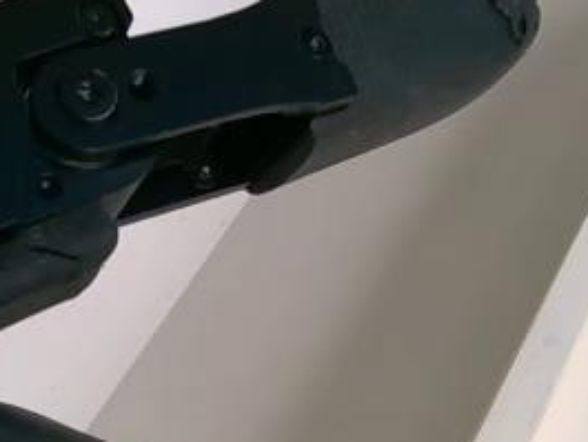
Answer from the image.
Question: What's the 3D distance the spot at pixel <575, 329> to the spot at pixel <365, 374>?
Answer: about 25.4 centimeters

Question: What's the 3D distance the spot at pixel <129, 343> to the spot at pixel <69, 129>?
Answer: about 57.4 centimeters

Question: What's the 3D distance the spot at pixel <118, 423> to the spot at pixel <27, 67>?
Answer: about 76.0 centimeters

